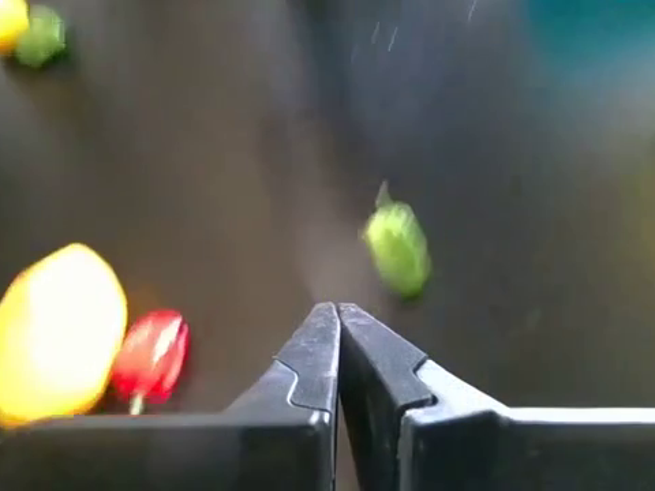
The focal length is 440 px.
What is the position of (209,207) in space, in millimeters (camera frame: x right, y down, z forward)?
(-70, -22, 258)

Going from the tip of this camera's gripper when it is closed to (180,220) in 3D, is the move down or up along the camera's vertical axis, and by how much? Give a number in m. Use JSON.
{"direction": "up", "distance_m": 0.034}

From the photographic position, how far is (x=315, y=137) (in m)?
0.268

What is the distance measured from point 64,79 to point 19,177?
88 mm

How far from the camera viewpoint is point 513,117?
0.255 metres

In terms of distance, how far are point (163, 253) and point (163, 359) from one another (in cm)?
7.1

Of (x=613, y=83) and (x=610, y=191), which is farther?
(x=613, y=83)

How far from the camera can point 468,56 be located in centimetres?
27.7

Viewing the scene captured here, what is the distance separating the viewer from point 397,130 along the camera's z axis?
0.262 meters

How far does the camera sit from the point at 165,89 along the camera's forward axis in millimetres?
304

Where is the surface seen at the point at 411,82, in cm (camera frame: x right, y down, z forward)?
(5.1, -10.0, 27.5)

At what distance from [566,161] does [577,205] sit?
26 millimetres

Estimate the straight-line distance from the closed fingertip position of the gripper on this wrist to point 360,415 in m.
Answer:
0.032

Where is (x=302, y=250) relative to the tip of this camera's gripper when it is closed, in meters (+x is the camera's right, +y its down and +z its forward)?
(-0.018, -0.017, 0.129)

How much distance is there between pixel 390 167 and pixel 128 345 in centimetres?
16.6

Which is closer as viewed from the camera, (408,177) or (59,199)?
(408,177)

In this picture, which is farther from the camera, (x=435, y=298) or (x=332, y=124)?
(x=332, y=124)

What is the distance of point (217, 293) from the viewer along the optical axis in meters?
0.235

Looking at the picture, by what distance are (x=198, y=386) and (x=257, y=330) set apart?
40mm

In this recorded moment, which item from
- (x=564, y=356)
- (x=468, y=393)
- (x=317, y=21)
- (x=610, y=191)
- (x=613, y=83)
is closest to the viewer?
(x=468, y=393)

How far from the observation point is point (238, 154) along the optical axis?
271 mm

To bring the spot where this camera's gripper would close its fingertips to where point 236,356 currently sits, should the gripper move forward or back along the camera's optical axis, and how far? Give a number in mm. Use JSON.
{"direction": "forward", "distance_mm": 110}

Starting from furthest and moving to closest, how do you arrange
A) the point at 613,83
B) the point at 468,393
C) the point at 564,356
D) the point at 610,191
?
the point at 613,83, the point at 610,191, the point at 564,356, the point at 468,393

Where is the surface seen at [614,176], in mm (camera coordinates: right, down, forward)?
(145, -35, 232)

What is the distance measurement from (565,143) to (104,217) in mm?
268

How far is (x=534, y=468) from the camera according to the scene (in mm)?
36

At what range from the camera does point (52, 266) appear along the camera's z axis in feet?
0.675
